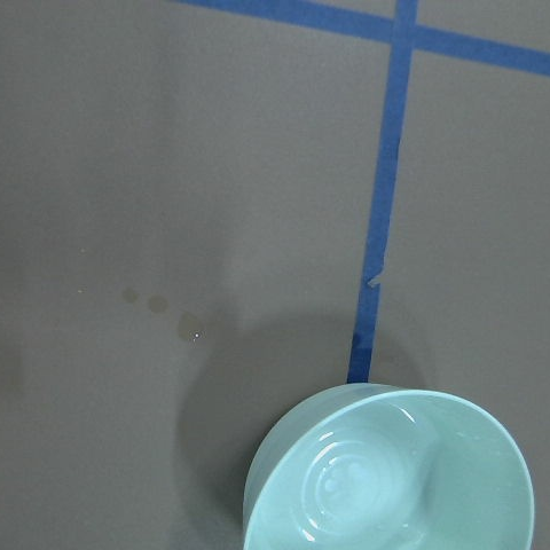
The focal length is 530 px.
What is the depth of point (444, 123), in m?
0.224
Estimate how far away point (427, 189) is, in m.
0.227
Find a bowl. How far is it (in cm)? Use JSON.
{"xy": [369, 466], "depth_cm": 23.4}
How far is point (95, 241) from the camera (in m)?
0.201
